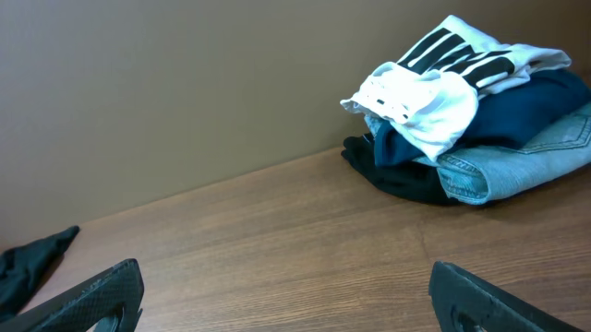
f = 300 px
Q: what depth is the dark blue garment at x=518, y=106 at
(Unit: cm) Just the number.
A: 32.9
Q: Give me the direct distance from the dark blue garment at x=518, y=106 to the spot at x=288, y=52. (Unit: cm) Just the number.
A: 36.3
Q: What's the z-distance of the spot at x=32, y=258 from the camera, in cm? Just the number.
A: 60.0
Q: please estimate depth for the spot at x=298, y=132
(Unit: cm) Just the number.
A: 61.4
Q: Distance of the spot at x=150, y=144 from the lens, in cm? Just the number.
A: 64.4
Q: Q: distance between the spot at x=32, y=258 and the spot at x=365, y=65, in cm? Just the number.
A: 75.9
